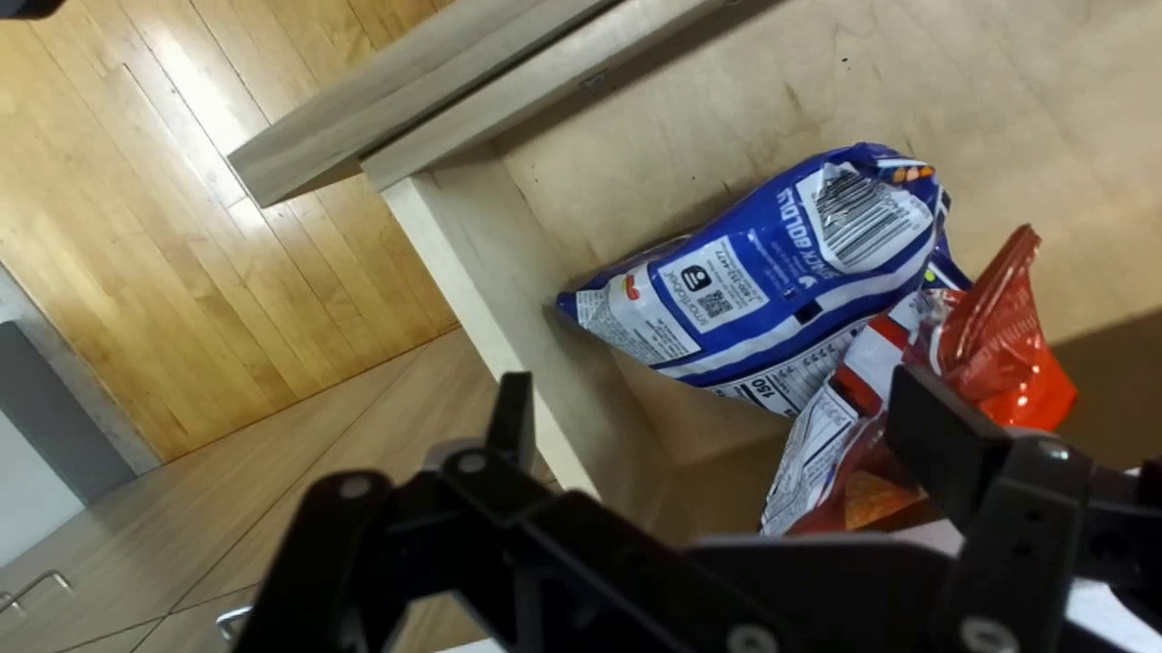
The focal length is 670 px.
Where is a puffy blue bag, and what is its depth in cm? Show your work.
Position in the image: (772, 272)
Endpoints: (651, 367), (947, 208)
Span in the image = sqrt((947 - 651)^2 + (367 - 208)^2) = 336 px
Physical span ≈ 12.0 cm
Depth = focal length * physical span / span in the image = 670 * 12.0 / 336 = 23.9 cm
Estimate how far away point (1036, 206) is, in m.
0.271
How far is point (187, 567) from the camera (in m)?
0.662
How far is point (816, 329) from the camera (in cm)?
24.5
